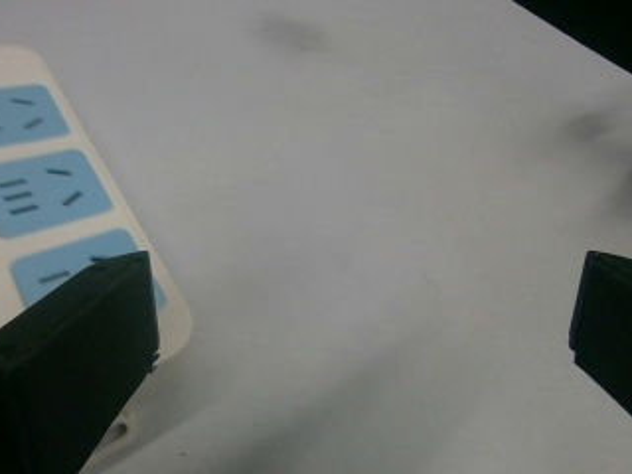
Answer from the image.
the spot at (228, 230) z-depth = 0.19 m.
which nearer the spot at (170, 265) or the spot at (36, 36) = The spot at (170, 265).
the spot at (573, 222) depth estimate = 0.27 m.
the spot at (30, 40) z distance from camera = 0.24 m.
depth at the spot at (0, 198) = 0.14 m.
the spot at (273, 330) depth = 0.17 m.
